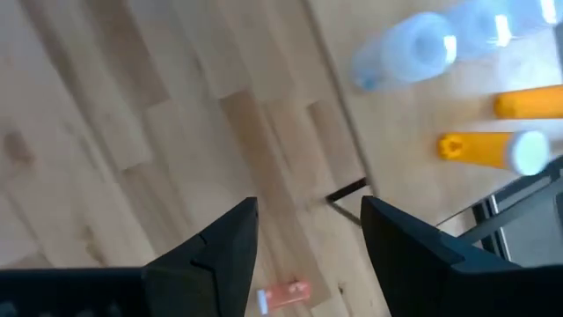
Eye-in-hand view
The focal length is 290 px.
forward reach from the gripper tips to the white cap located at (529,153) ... 63 millimeters
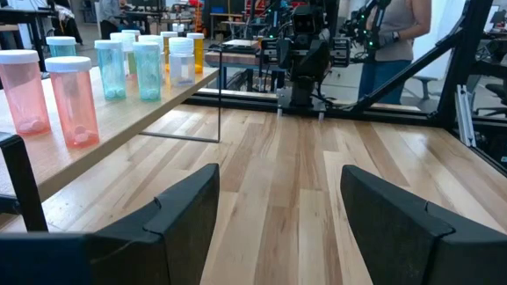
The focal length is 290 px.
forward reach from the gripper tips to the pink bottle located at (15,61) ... 109 millimeters
